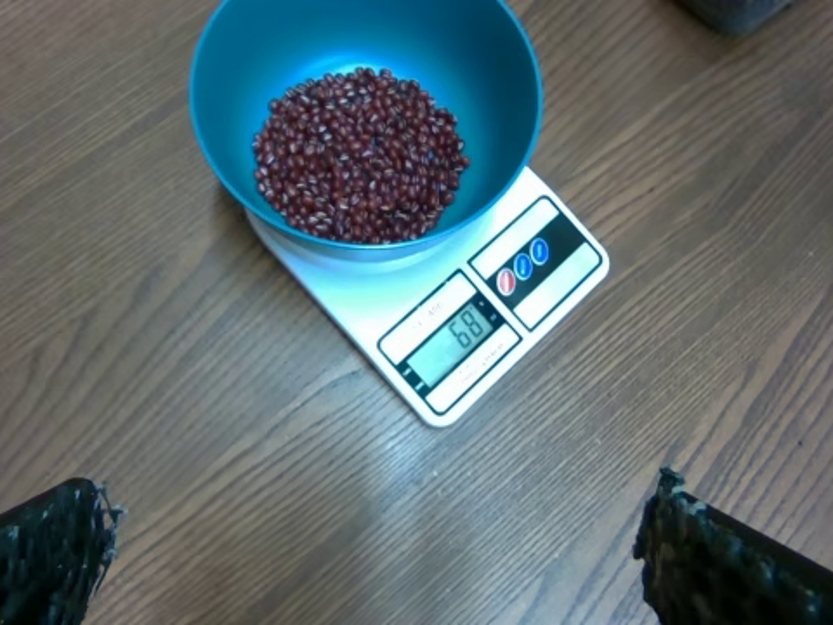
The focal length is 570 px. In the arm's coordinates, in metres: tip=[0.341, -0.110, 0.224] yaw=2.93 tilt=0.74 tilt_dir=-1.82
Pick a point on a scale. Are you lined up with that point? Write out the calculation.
Scale: pixel (445, 311)
Going straight down, the gripper lands at: (363, 488)
Gap right in the image ≈ 0.045 m
Gap up in the image ≈ 0.099 m
Image right, in the arm's axes = (cos(yaw), sin(yaw)) = (cos(2.93), sin(2.93)) = (-0.978, 0.210)
Image up, in the arm's axes = (-sin(yaw), cos(yaw)) = (-0.210, -0.978)
Move = gap right · image right + gap up · image up = 0.045 · (-0.978, 0.210) + 0.099 · (-0.210, -0.978) = (-0.065, -0.087) m
Goal = tip + move = (0.341, -0.110) + (-0.065, -0.087) = (0.276, -0.197) m
Length of the move = √((-0.065)² + (-0.087)²) = 0.109 m
Lined up (within 0.02 m)? 0.109 ≥ 0.02, so no
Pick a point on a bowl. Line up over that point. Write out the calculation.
Bowl: pixel (453, 44)
Going straight down, the gripper lands at: (363, 488)
Gap right in the image ≈ 0.046 m
Gap up in the image ≈ 0.240 m
Image right, in the arm's axes = (cos(yaw), sin(yaw)) = (cos(2.93), sin(2.93)) = (-0.978, 0.210)
Image up, in the arm's axes = (-sin(yaw), cos(yaw)) = (-0.210, -0.978)
Move = gap right · image right + gap up · image up = 0.046 · (-0.978, 0.210) + 0.240 · (-0.210, -0.978) = (-0.095, -0.225) m
Goal = tip + move = (0.341, -0.110) + (-0.095, -0.225) = (0.246, -0.335) m
Length of the move = √((-0.095)² + (-0.225)²) = 0.244 m
Lined up before moving (within 0.02 m)? 0.244 ≥ 0.02, so no
